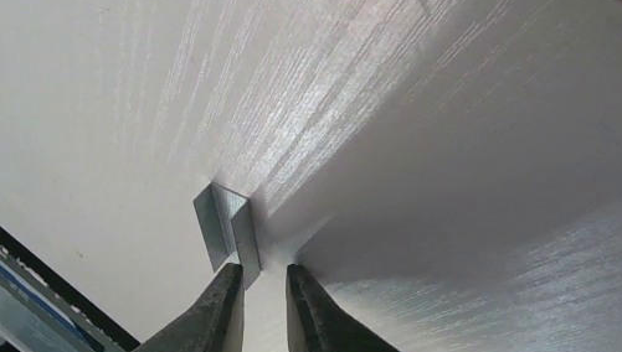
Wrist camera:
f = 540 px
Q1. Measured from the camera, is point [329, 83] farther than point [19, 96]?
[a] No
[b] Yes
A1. a

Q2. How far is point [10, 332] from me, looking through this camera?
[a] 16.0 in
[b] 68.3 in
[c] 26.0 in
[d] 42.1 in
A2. c

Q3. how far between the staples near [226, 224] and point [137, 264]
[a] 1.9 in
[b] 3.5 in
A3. b

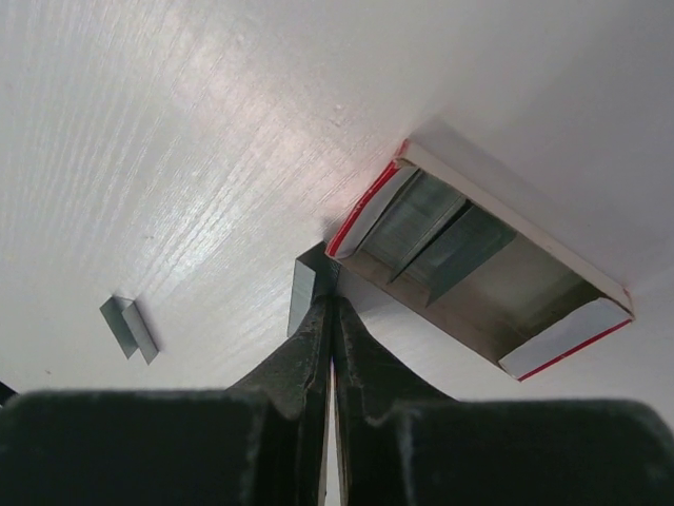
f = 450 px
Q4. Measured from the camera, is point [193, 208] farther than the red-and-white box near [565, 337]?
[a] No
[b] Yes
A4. b

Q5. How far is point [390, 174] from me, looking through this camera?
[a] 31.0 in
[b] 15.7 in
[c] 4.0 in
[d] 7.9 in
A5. c

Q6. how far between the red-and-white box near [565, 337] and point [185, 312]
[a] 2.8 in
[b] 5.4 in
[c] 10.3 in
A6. b

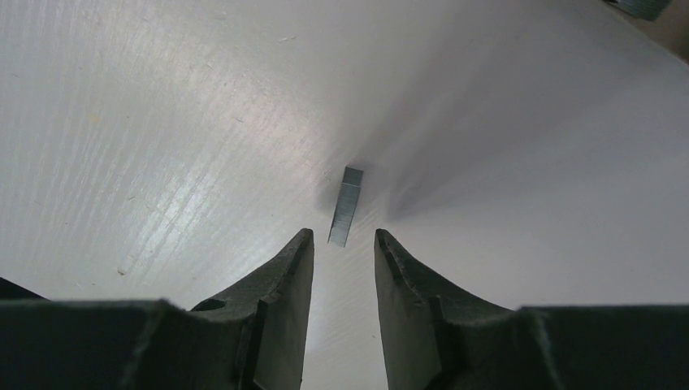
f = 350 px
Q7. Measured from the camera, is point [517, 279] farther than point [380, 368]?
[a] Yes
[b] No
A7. b

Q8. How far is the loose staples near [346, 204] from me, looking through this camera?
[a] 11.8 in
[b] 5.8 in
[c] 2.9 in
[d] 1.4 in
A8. b

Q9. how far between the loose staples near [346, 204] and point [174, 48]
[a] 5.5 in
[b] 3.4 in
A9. b

